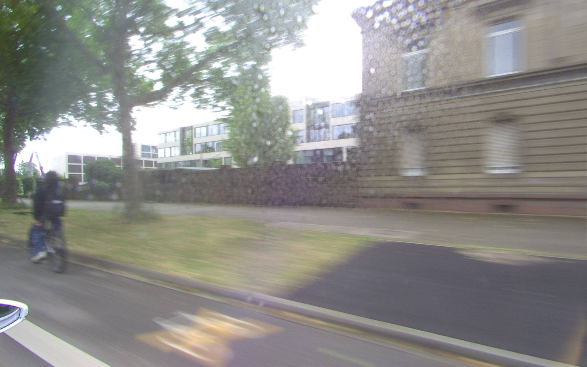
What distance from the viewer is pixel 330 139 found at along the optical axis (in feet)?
177

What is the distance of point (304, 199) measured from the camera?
1723 cm

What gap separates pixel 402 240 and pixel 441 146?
24.9 feet

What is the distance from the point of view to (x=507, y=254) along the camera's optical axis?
6181mm

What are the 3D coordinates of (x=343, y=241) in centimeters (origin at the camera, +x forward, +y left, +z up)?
(719, -118, -121)

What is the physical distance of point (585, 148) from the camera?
1079cm

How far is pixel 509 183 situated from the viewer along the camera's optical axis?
11982 millimetres

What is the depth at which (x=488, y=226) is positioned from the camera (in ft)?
30.6

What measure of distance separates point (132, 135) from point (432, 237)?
1087 cm

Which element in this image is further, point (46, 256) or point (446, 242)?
point (446, 242)

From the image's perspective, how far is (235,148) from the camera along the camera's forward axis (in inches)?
1307

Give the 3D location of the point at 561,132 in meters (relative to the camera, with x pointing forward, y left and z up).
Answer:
(11.11, -9.90, 2.02)

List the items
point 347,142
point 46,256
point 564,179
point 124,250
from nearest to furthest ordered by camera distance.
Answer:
point 46,256 → point 124,250 → point 564,179 → point 347,142

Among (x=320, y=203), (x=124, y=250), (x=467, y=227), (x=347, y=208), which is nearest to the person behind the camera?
(x=124, y=250)

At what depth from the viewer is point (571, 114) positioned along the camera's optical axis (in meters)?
11.0

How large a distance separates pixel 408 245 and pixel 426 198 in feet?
24.5

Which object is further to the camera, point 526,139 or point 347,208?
point 347,208

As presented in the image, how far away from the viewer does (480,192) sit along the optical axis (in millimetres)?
12559

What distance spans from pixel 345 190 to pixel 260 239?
8999 millimetres

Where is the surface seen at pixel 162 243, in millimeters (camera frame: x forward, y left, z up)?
(7326, 3207, -1282)

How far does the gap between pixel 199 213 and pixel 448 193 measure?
11.5 metres

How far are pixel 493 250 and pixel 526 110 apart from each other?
820 cm

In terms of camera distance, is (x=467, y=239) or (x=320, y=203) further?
(x=320, y=203)
